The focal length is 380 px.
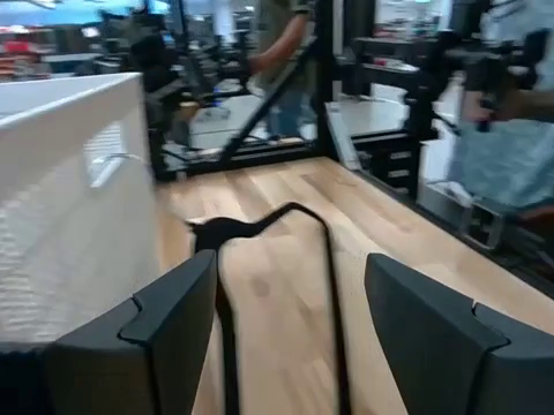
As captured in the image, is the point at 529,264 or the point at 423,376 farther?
the point at 529,264

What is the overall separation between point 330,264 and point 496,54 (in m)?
0.34

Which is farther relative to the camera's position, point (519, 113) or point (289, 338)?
point (519, 113)

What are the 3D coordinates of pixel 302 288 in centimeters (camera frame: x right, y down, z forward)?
(2.5, 8.0, 36.7)

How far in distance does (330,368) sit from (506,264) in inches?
9.44

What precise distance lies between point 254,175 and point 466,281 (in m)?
0.40

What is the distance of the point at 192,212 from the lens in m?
0.53

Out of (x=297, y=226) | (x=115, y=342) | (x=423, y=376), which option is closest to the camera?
(x=115, y=342)

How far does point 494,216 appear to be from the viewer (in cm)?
44.4

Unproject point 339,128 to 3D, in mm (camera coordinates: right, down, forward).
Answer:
(130, -164, 785)

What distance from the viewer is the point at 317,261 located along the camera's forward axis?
41.1 cm

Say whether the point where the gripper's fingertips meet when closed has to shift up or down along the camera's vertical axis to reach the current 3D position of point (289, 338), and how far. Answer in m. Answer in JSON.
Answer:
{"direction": "down", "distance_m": 0.087}

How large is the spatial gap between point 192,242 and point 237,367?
20.8 cm

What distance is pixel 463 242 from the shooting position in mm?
444

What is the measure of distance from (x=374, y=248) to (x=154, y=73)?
0.39m

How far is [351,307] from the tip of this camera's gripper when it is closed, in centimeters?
24.8

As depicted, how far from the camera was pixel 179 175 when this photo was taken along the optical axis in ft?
2.20

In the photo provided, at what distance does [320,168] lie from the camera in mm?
692

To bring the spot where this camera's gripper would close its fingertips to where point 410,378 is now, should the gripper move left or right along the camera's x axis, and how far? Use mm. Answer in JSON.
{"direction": "right", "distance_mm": 24}

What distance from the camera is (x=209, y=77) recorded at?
0.57 meters

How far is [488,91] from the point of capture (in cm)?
48.6

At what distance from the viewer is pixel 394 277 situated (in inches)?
3.49

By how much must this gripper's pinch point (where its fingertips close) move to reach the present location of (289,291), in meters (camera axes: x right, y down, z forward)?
(0.006, 0.061, 0.254)

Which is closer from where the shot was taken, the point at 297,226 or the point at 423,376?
the point at 423,376

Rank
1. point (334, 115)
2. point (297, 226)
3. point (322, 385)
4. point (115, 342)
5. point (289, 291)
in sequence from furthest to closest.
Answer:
1. point (334, 115)
2. point (297, 226)
3. point (289, 291)
4. point (322, 385)
5. point (115, 342)

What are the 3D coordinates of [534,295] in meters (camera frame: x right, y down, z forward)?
(0.236, 0.081, 0.348)

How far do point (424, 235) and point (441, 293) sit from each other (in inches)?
15.94
